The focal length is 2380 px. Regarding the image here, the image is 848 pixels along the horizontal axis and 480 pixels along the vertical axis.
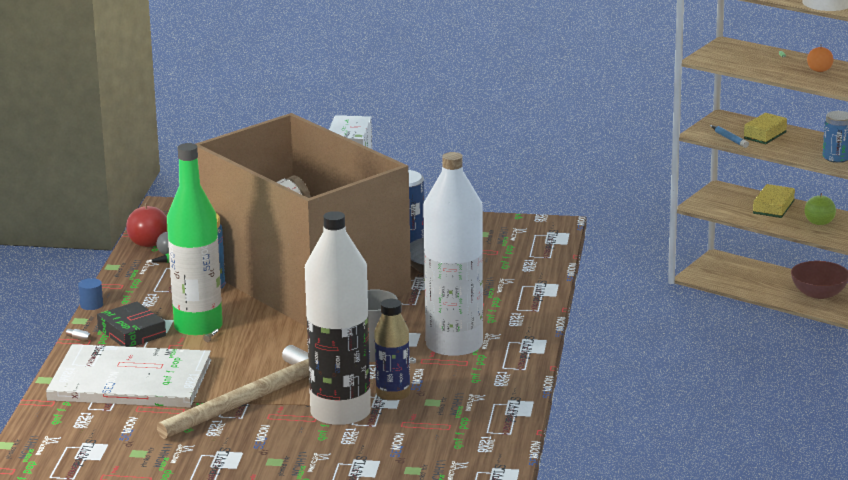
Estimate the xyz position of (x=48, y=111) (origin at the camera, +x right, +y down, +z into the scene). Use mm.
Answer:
(-924, -316, 5860)

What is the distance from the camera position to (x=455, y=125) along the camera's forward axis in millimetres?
6721

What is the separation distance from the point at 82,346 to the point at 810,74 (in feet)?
7.792

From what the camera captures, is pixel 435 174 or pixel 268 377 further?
pixel 435 174

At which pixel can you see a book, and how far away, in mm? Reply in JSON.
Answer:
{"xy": [129, 375], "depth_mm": 3544}

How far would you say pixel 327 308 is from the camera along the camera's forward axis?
335.6cm

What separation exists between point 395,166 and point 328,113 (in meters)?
3.094

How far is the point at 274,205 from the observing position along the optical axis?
3.685 m

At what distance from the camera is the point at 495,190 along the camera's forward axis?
6.308 metres

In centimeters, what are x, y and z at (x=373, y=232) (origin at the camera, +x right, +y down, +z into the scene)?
(-7.9, -1.2, 372.3)

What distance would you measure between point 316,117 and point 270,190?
312.2cm

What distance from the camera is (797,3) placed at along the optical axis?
5348 mm

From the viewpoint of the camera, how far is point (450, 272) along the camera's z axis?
356.4cm

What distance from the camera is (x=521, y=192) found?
20.648ft

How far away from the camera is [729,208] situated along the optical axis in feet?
18.721

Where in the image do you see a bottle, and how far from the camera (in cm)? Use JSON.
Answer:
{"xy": [337, 327], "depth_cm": 336.7}

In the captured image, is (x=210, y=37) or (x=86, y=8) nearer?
(x=86, y=8)

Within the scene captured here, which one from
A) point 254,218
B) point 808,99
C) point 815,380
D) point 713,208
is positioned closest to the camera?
point 254,218

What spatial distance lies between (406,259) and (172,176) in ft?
8.922
